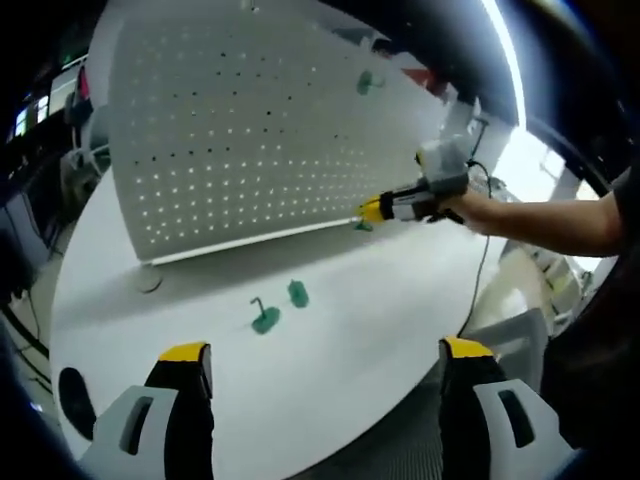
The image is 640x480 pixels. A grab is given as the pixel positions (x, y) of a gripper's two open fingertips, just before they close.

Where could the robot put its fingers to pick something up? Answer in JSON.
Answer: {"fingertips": [[241, 316], [278, 317]]}

